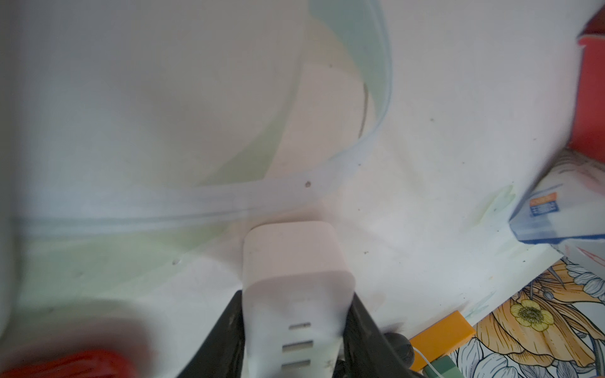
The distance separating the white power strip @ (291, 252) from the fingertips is 3.4 centimetres.
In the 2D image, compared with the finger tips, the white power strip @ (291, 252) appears higher.
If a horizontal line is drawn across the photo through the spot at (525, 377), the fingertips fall above it.
